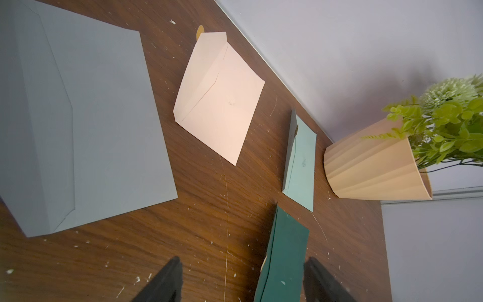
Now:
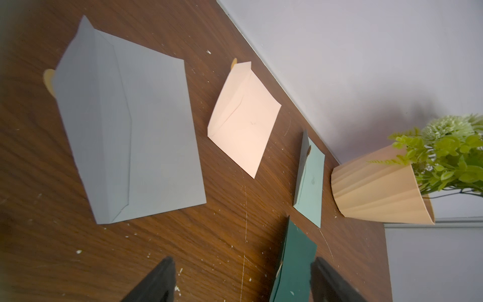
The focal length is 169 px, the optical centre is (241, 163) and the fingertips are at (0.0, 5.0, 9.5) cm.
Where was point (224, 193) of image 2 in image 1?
[200, 185]
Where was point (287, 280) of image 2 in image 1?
[277, 270]
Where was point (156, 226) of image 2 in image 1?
[115, 231]
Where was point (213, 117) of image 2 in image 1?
[180, 99]
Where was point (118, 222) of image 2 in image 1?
[62, 230]
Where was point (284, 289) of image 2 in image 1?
[274, 280]
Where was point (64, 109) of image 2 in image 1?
out of view
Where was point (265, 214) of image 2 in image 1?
[250, 203]
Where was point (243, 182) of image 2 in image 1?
[222, 170]
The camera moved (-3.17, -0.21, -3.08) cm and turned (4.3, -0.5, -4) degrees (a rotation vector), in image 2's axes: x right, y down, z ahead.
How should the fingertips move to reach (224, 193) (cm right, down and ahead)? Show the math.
In image 1: (200, 185)
Lens distortion: small
Without the rotation = (200, 185) rotated by (-4.3, 0.5, 4) degrees = (199, 195)
Shift in x = 199 - 224 = -25 px
Pixels from centre = 199 - 241 = -42 px
Depth = (focal length * move right - pixels from centre * move ahead) / shift = (169 * (-3.17) - (-42) * (-3.08)) / (-25) = (-535.73 - 129.36) / (-25) = -665.09 / (-25) = 26.6 cm
Right of the camera ~ -2.6 cm
Down from the camera ~ 4.4 cm
From the fingertips = (right, down, depth) - fingertips = (-2.6, 4.4, 26.6) - (0.0, 5.0, 9.5) = (-2.6, -0.6, 17.1) cm
Would the fingertips close on that exact spot? no
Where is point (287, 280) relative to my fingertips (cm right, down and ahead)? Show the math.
In image 1: (277, 270)
Lens distortion: small
Without the rotation = (277, 270) rotated by (-4.3, 0.5, 4) degrees = (272, 291)
Shift in x = 272 - 287 = -15 px
Pixels from centre = 272 - 241 = 31 px
Depth = (focal length * move right - pixels from centre * move ahead) / shift = (169 * (-3.17) - 31 * (-3.08)) / (-15) = (-535.73 - (-95.48)) / (-15) = -440.25 / (-15) = 29.4 cm
Right of the camera ~ 8.0 cm
Down from the camera ~ 18.9 cm
From the fingertips = (right, down, depth) - fingertips = (8.0, 18.9, 29.4) - (0.0, 5.0, 9.5) = (8.0, 13.9, 19.9) cm
Would the fingertips close on that exact spot? no
